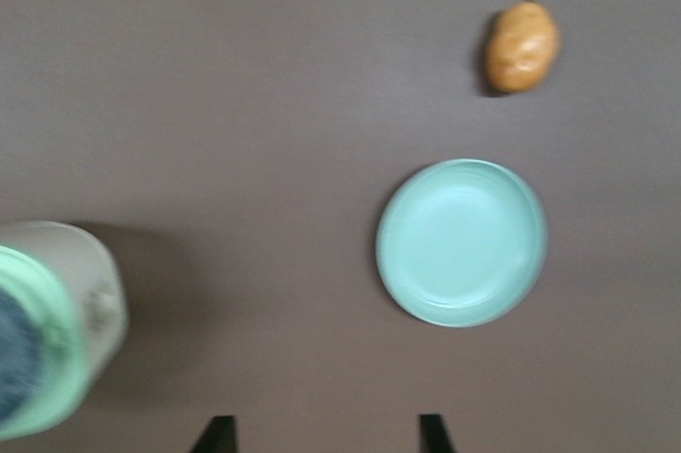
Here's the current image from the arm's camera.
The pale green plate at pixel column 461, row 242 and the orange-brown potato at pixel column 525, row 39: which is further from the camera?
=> Farther: the pale green plate
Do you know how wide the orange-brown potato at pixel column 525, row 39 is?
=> 0.069 metres wide.
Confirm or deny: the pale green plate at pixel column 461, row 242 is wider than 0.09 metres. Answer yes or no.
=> Yes
